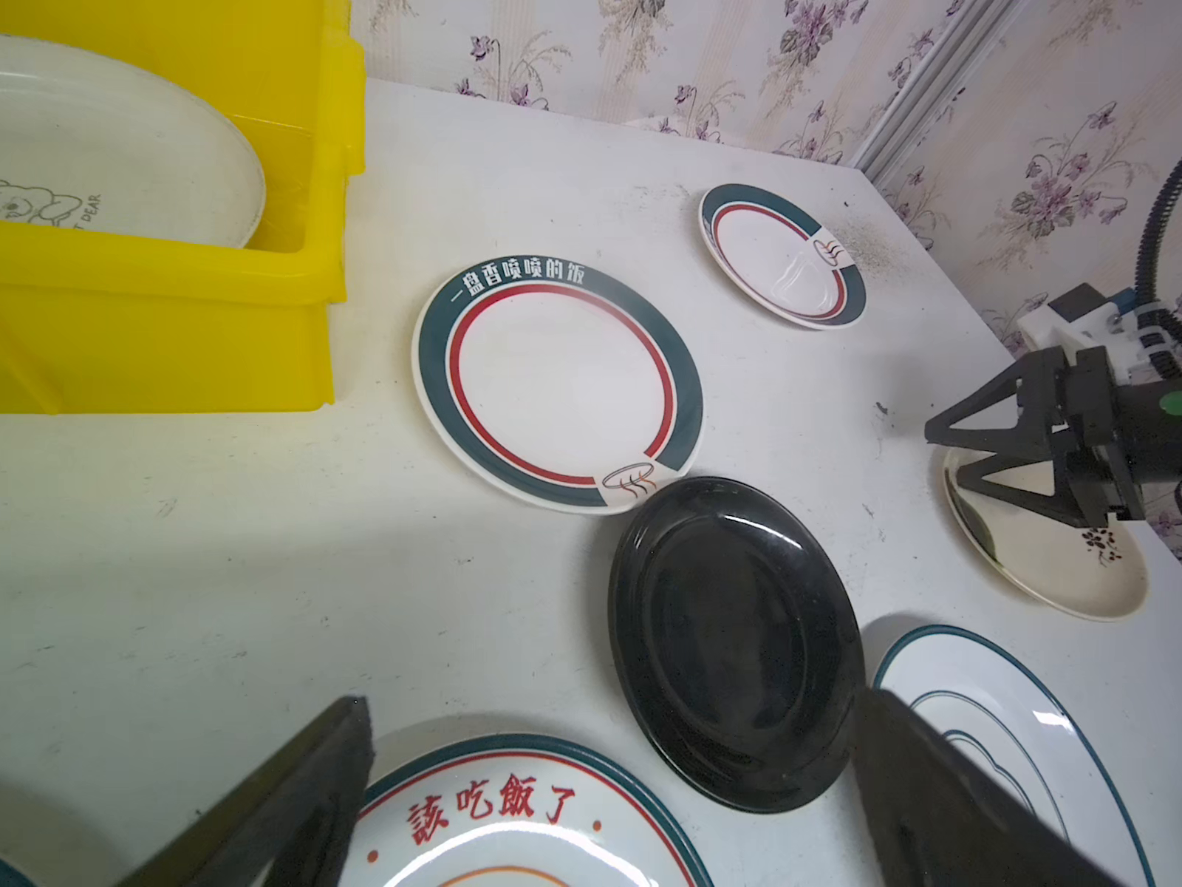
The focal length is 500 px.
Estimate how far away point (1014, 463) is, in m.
0.361
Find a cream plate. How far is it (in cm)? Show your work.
Location: (1081, 568)
Edge pixels: (940, 490), (1146, 594)
Span in the image = √((1146 − 940)² + (594 − 490)²) = 231 px
Real span ≈ 17.3 cm
Distance = focal length × real span / span in the image = 500 × 17.3 / 231 = 37.4 cm
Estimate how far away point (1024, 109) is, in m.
0.596
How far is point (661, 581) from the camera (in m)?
0.263
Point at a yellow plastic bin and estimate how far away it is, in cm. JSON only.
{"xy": [61, 321], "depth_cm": 17.1}
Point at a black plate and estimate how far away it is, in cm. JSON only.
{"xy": [736, 644], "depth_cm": 26.5}
